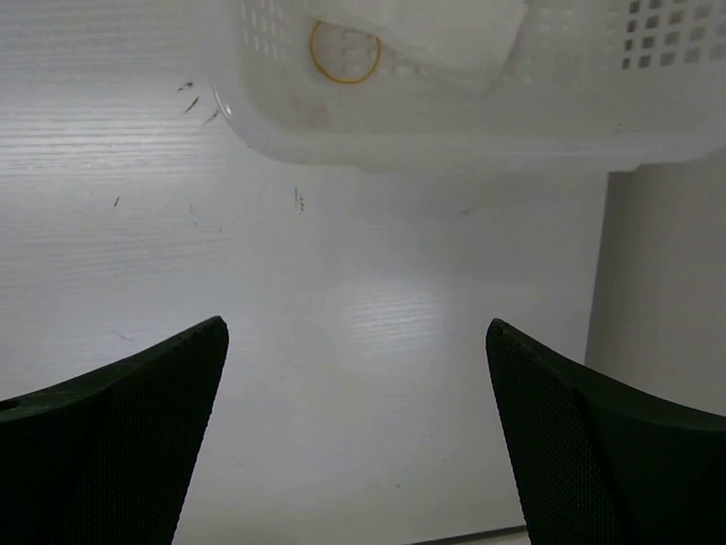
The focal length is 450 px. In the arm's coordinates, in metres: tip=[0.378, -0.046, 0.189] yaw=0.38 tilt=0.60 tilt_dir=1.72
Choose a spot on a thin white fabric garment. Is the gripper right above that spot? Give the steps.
Thin white fabric garment: pixel (454, 27)
Where the gripper would land: (329, 225)
Offset right in the image ≈ 0.082 m
Offset up in the image ≈ 0.127 m
Image right, in the arm's axes = (cos(yaw), sin(yaw)) = (cos(0.38), sin(0.38)) = (0.929, 0.371)
Image up, in the arm's axes = (-sin(yaw), cos(yaw)) = (-0.371, 0.929)
Move = offset right × image right + offset up × image up = 0.082 × (0.929, 0.371) + 0.127 × (-0.371, 0.929) = (0.029, 0.148) m
Target = tip + move = (0.378, -0.046) + (0.029, 0.148) = (0.407, 0.102) m
Length of the move = √(0.029² + 0.148²) = 0.151 m
Lined up (within 0.02 m)? 0.151 ≥ 0.02, so no
